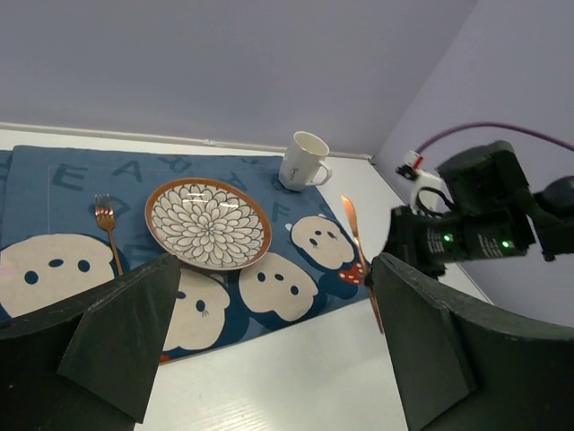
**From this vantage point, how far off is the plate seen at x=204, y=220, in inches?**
~23.5 inches.

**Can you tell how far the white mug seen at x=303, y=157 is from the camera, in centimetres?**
~70.9 centimetres.

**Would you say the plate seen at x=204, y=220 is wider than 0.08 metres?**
Yes.

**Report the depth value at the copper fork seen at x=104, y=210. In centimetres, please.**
~53.2 centimetres.

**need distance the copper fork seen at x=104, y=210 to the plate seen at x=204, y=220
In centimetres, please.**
~15.2 centimetres.

